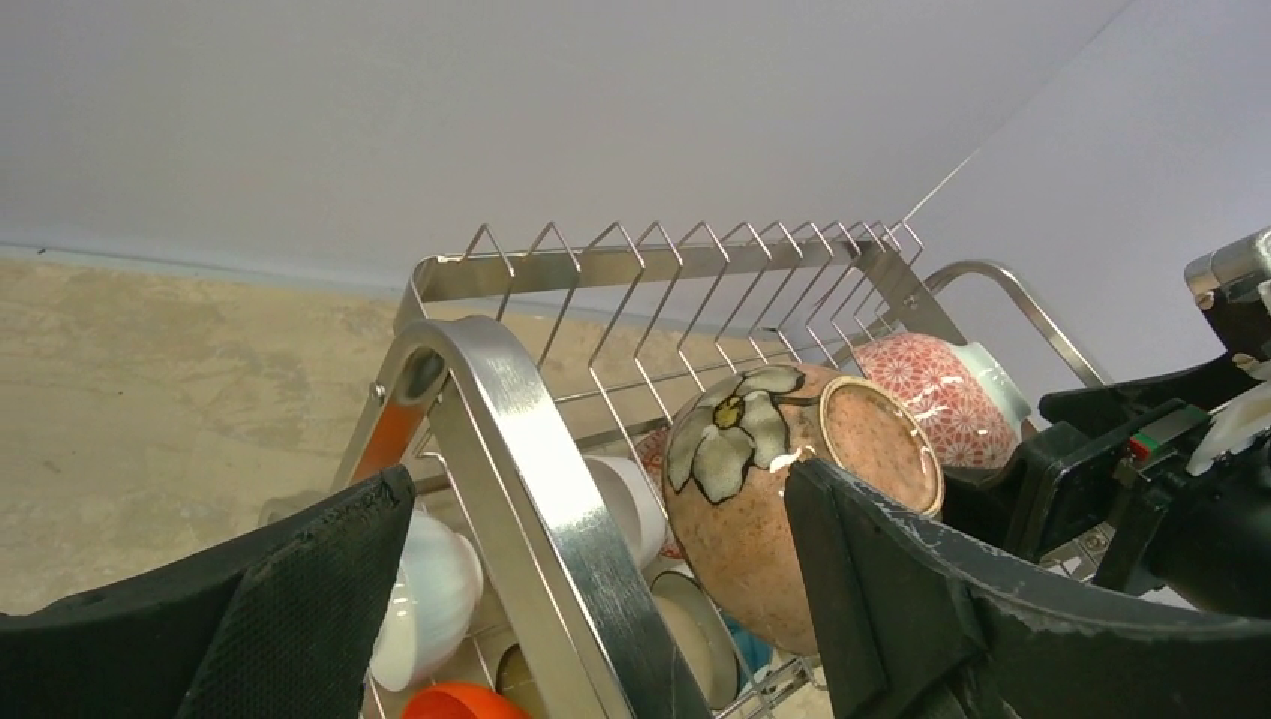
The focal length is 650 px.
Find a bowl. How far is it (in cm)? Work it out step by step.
Location: (783, 415)
Endpoints: (702, 583), (874, 385)
Span in pixels = sqrt((874 - 702)^2 + (583 - 385)^2) = 262 px
Real span ≈ 10.8 cm
Depth = focal length * real span / span in pixels = 650 * 10.8 / 262 = 26.8 cm
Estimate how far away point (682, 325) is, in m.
0.90
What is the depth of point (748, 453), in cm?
24.6
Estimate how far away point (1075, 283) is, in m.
0.69
